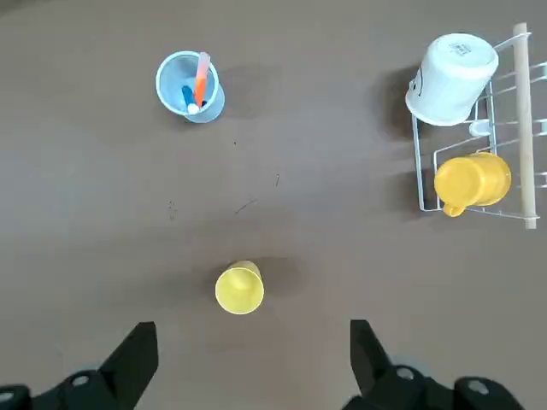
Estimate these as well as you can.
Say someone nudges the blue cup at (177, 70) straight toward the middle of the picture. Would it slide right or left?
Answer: right
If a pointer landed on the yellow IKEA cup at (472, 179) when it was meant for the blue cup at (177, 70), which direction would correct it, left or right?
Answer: left
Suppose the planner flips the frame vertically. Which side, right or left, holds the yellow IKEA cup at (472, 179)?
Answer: right
